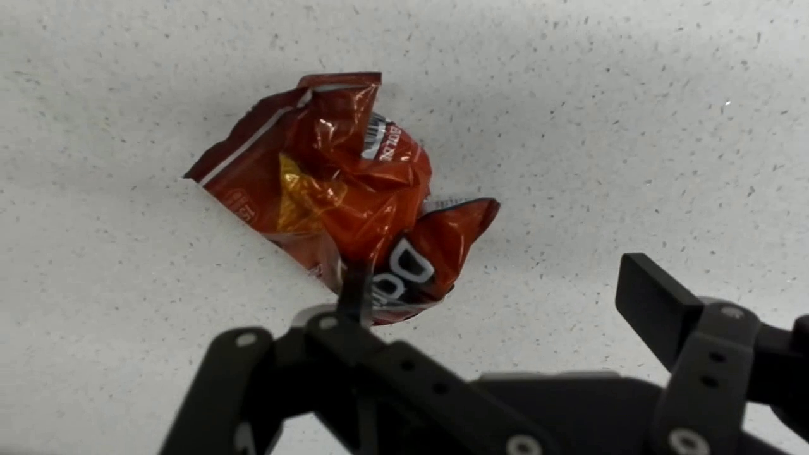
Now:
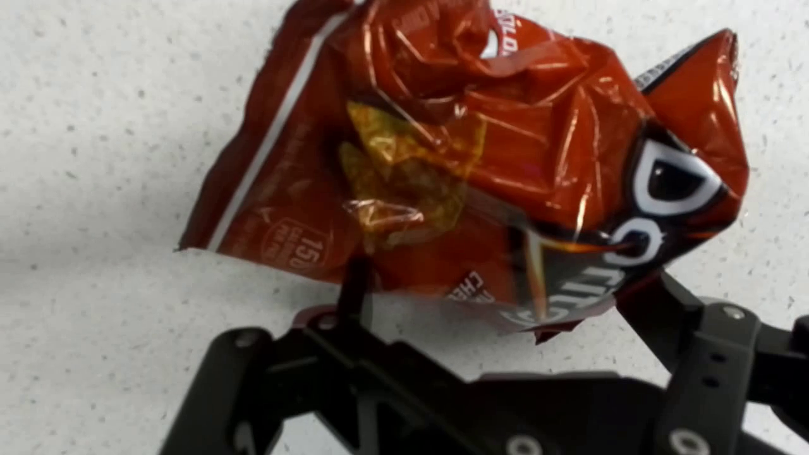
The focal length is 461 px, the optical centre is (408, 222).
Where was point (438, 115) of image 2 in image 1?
moved
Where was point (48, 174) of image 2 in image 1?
out of view
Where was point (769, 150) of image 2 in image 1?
[762, 46]
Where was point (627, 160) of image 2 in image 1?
moved
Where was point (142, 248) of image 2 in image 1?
[243, 36]
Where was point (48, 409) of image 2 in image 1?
[162, 151]
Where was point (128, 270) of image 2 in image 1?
[231, 52]
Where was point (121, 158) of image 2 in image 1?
out of view
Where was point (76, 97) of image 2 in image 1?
out of view
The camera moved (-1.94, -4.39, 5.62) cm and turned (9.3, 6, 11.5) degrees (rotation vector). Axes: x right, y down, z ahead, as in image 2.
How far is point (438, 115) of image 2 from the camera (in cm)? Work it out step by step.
Match in image 1: it moved, so can't triangulate
Depth ≈ 10.7 cm
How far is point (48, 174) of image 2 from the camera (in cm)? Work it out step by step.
Match in image 1: out of view, so can't triangulate
Depth ≈ 15.7 cm
